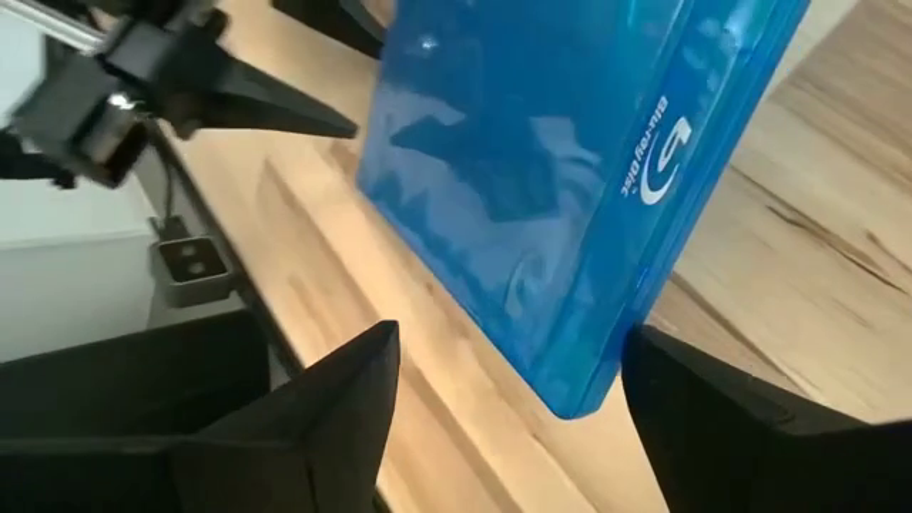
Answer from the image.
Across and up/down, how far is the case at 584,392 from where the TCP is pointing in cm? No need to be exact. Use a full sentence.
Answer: Depth aside, aligning with the case at 584,392 needs a move of 2 centimeters right and 1 centimeter down.
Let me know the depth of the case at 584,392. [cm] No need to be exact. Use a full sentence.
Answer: Relative to the camera, the case at 584,392 sits at a depth of 11 centimeters.
